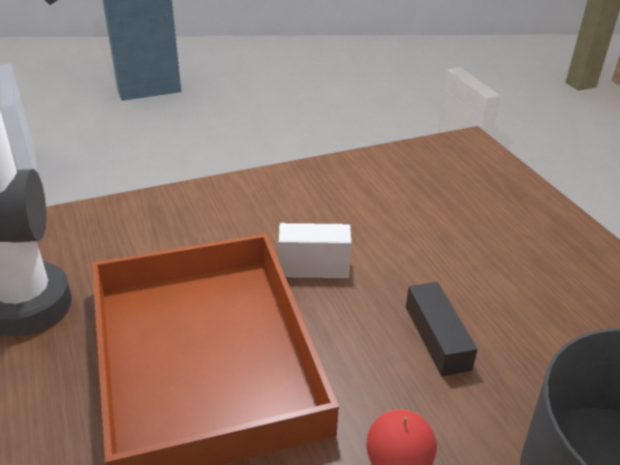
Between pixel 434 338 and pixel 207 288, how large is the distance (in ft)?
0.94

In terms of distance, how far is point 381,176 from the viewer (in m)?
1.05

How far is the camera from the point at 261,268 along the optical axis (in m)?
0.86

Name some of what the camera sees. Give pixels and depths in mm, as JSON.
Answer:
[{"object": "block", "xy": [441, 329], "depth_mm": 734}]

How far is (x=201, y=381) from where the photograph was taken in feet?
2.33

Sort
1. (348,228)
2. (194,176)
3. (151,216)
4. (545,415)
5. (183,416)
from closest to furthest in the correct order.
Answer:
(545,415) → (183,416) → (348,228) → (151,216) → (194,176)

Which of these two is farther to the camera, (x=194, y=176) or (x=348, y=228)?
(x=194, y=176)

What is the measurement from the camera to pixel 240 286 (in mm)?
833

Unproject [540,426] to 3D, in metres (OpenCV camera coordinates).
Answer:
(0.199, 0.168, 0.571)

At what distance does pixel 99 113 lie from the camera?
3.13m

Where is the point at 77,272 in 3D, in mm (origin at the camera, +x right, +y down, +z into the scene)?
(-300, 52, 852)

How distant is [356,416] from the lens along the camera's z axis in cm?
68.1

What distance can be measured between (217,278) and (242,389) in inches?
7.28

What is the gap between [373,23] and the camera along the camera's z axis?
3983mm

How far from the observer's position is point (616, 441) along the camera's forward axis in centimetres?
65.8

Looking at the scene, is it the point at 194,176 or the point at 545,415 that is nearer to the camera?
the point at 545,415

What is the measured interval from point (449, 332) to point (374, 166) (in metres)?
0.41

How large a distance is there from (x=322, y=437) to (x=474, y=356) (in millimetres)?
191
